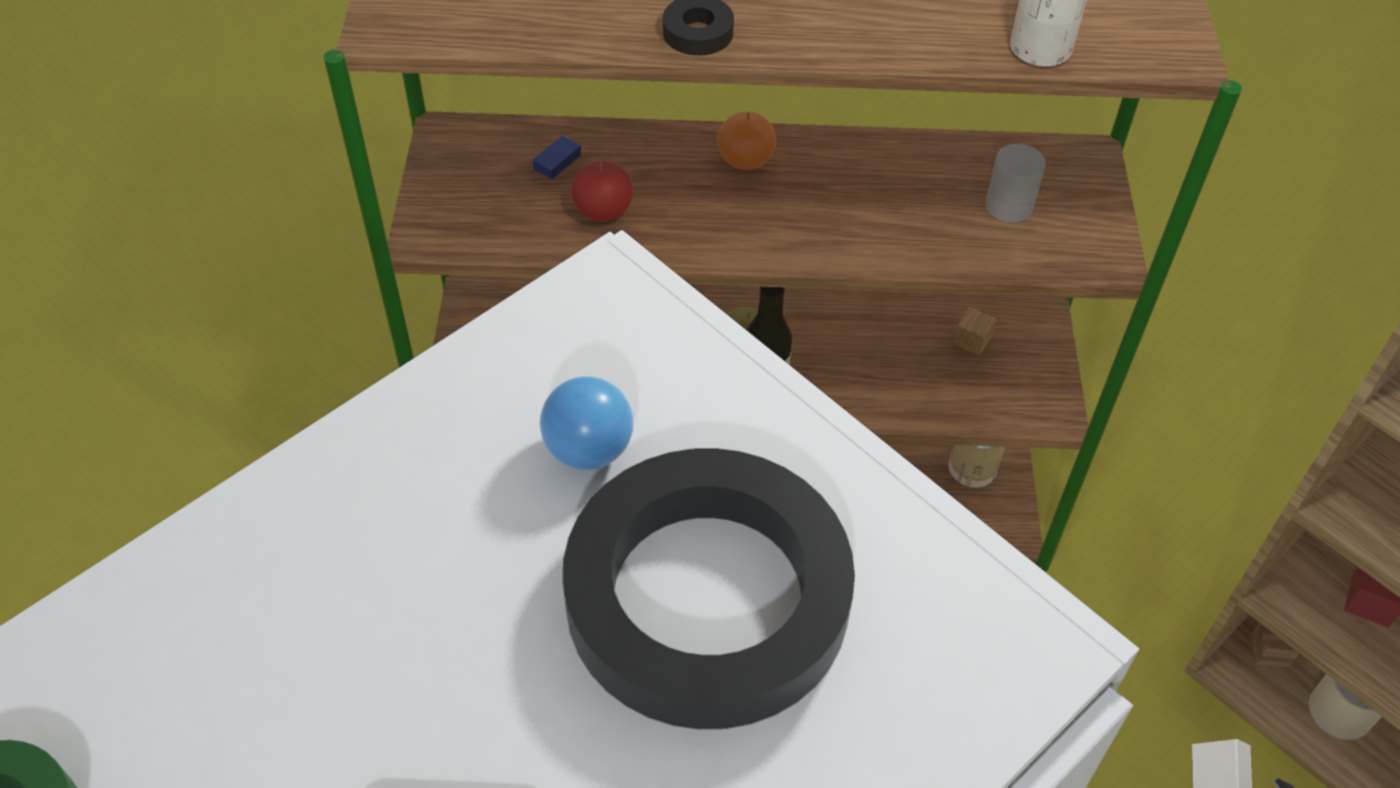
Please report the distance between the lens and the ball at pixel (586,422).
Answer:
590 millimetres
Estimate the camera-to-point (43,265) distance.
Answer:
2471 millimetres
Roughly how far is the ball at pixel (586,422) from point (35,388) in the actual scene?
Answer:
1999 millimetres
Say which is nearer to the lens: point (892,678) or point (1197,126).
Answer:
point (892,678)
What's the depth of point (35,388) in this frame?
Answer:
2310 millimetres
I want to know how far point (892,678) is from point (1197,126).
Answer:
2414 millimetres
